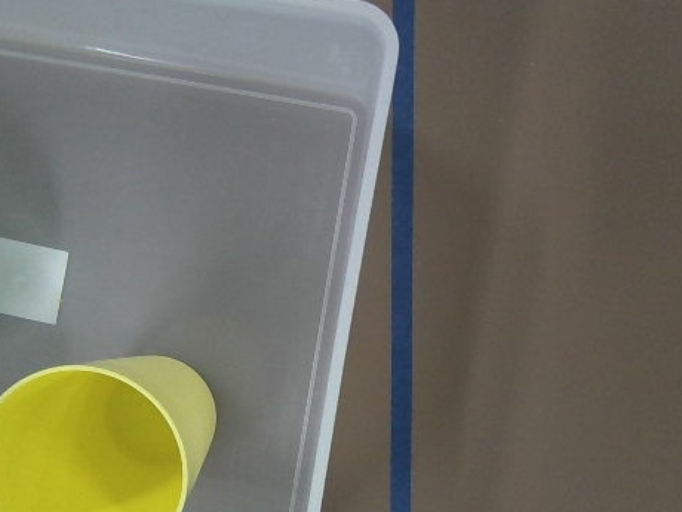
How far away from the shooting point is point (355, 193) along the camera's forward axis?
31.9 cm

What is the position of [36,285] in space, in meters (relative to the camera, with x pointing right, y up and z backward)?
(-0.142, -0.014, -0.331)

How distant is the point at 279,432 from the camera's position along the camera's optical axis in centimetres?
32.5

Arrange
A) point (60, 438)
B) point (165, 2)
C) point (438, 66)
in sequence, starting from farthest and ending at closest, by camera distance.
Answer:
point (438, 66) → point (60, 438) → point (165, 2)

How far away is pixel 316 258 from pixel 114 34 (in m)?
0.13

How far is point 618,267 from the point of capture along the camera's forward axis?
313mm

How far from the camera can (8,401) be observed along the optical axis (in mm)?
254

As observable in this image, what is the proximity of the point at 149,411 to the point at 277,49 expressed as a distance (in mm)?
175

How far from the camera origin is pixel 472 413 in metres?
0.32

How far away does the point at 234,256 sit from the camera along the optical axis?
1.064 feet

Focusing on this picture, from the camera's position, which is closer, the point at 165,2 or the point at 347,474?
the point at 165,2

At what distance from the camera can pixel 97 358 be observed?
1.086 feet

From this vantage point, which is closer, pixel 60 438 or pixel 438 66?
pixel 60 438

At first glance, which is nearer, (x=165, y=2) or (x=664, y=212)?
(x=165, y=2)

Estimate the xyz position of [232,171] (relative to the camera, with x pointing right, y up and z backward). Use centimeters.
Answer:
(-5.0, 3.9, -32.3)

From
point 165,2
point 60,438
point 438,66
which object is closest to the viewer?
point 165,2

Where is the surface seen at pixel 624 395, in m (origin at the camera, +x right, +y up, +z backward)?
(0.133, -0.065, -0.313)

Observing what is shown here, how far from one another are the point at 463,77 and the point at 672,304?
0.469ft

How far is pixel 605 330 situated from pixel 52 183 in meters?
0.27

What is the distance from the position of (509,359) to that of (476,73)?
0.13m

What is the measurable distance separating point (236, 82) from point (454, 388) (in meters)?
0.17

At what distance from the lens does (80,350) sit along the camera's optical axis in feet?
1.09

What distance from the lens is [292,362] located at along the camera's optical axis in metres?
0.32
